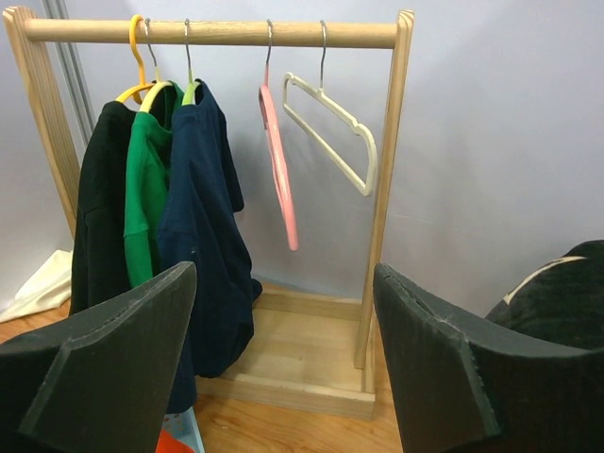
Q: If I pad the canvas so the navy t-shirt at [198, 231] ends up centred, which side needs no padding, right or left?
(A) right
(B) left
A: (A) right
Q: Which way should the navy t-shirt at [198, 231] slide to reach the nearer side edge of the photo, left or right?
(A) left
(B) right
A: (A) left
